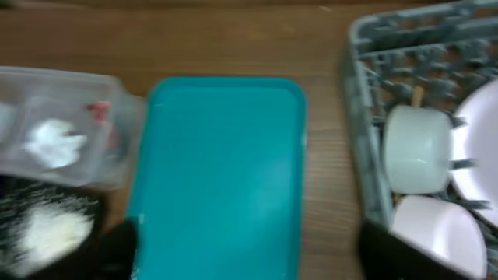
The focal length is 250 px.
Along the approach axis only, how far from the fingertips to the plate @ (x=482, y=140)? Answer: about 24.1 cm
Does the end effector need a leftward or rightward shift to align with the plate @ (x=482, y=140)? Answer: right
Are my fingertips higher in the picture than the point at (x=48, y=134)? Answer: no
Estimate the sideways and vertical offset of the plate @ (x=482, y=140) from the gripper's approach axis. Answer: 32.0 cm right / 7.2 cm down
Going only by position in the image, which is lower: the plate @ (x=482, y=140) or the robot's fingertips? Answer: the robot's fingertips
